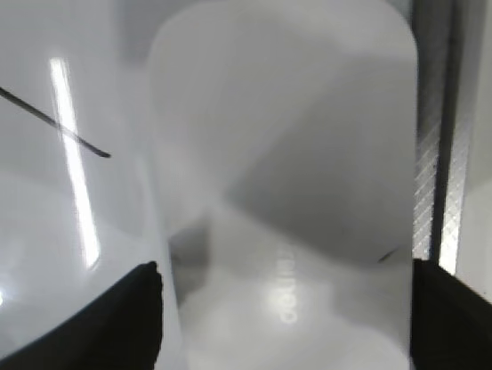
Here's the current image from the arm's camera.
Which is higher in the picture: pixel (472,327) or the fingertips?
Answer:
the fingertips
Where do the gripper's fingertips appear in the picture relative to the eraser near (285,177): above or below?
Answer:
below
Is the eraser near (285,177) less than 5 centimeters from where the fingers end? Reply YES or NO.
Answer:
YES
